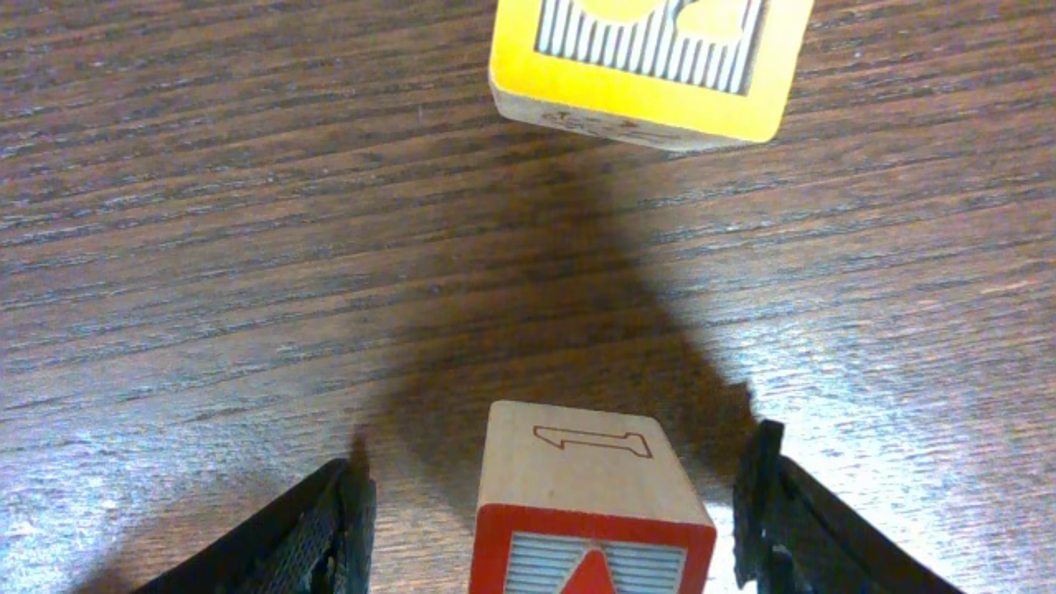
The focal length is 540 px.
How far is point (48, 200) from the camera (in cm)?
8.4
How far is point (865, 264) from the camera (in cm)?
8.8
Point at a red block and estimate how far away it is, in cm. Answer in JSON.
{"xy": [596, 494], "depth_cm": 7.0}
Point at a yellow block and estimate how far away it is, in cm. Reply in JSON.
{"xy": [650, 60], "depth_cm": 5.2}
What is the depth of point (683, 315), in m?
0.090
